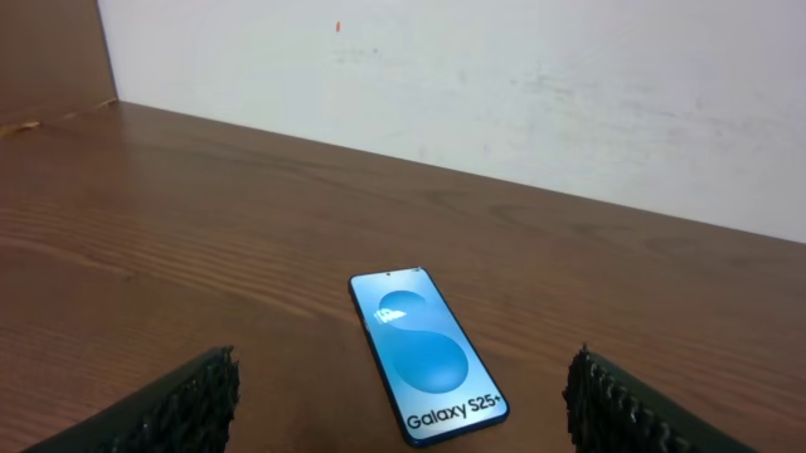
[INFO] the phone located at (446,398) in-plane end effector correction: 2.8 centimeters to the right and 15.2 centimeters down
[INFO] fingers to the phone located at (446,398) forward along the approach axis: 12.5 centimeters
